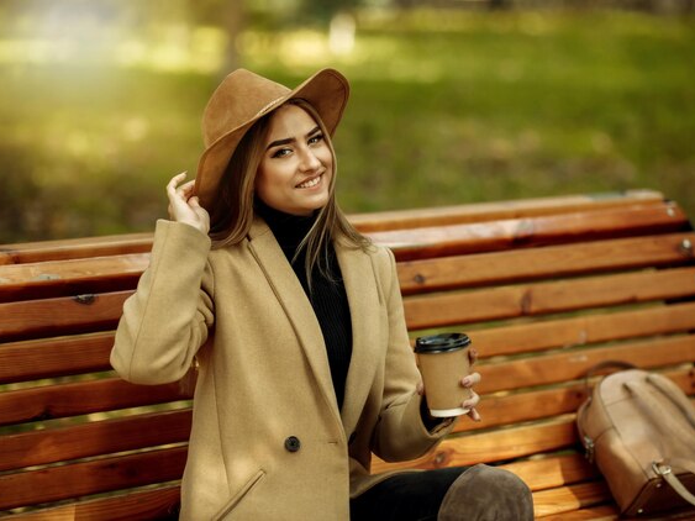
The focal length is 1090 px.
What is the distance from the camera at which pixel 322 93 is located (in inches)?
118

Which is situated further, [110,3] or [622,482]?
[110,3]

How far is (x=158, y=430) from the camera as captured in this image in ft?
10.7

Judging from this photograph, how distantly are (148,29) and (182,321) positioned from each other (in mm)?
13171

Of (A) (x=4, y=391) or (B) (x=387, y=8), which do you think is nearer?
(A) (x=4, y=391)

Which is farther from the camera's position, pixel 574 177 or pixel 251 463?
pixel 574 177

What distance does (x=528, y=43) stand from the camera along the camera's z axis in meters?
18.8

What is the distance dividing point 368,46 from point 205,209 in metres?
16.4

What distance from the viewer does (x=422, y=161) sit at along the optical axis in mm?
9985

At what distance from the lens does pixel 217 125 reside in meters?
2.86

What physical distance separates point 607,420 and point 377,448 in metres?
0.92

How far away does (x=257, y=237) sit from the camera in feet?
9.68

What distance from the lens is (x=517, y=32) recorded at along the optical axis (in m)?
20.5

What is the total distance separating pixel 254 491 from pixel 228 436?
0.51ft

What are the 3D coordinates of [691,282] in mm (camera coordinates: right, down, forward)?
(1304, 82, 4122)

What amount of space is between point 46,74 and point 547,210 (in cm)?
1030

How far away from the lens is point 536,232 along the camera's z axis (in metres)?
3.89

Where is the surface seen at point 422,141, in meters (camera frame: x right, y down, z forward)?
(0.74, -1.17, 10.71)

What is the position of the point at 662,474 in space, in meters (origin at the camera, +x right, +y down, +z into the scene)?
(0.99, 0.67, 3.41)

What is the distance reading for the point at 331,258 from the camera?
122 inches

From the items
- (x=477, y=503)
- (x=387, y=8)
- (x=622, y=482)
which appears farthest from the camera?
(x=387, y=8)

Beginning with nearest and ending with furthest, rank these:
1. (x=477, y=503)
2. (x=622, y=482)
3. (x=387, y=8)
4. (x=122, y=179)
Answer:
(x=477, y=503), (x=622, y=482), (x=122, y=179), (x=387, y=8)

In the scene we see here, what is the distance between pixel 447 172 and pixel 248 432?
7.11m
